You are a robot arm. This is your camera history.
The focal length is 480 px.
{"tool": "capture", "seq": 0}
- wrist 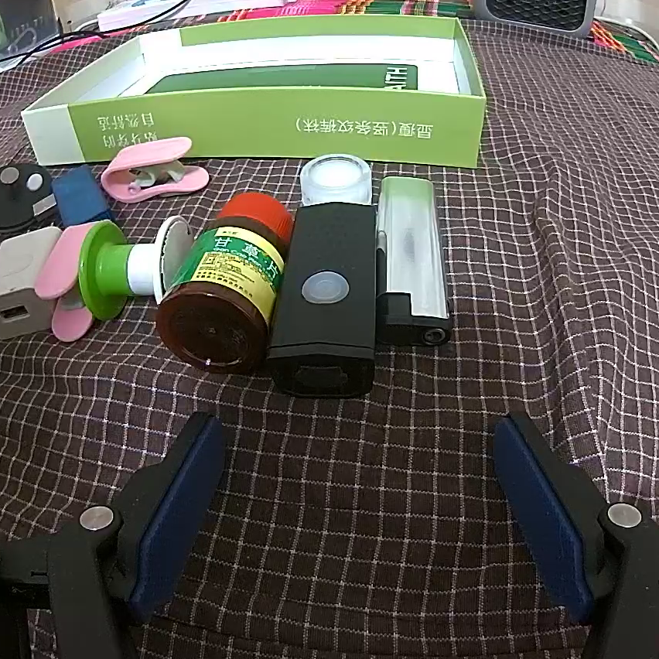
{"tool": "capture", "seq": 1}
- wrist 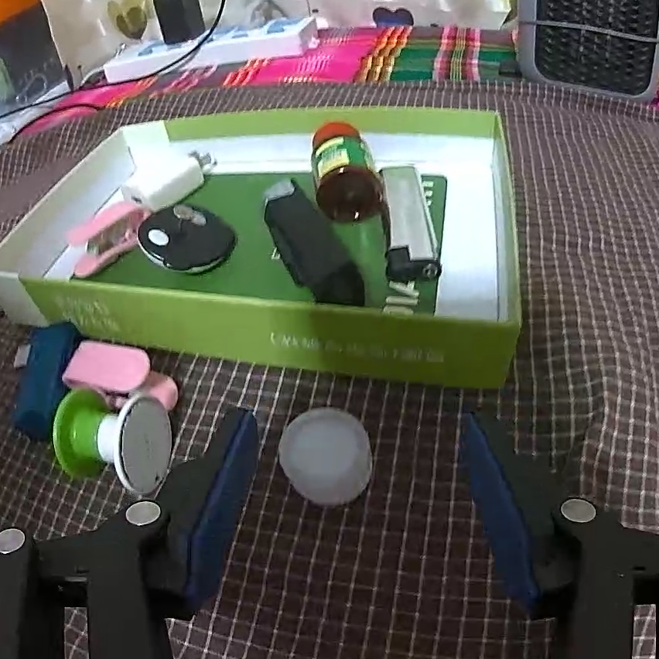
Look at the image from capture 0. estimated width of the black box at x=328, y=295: 26 millimeters.
